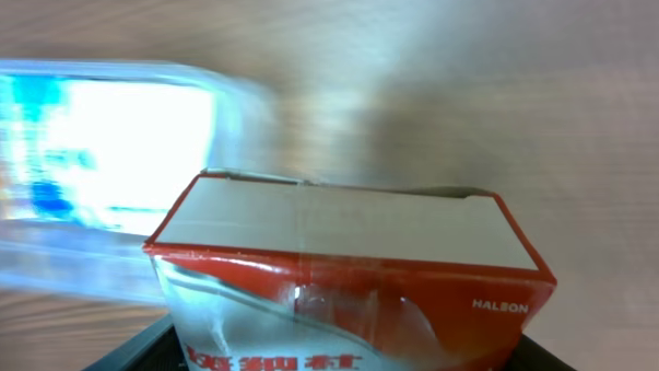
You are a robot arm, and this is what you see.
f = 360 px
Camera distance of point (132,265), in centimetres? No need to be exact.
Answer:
about 32 centimetres
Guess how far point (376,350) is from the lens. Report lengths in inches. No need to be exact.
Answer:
about 3 inches
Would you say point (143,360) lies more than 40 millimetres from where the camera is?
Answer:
yes
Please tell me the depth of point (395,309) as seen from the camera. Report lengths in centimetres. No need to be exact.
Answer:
about 6 centimetres
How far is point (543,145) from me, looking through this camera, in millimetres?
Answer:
about 227 millimetres
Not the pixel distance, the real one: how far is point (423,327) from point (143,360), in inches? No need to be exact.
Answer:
about 2 inches
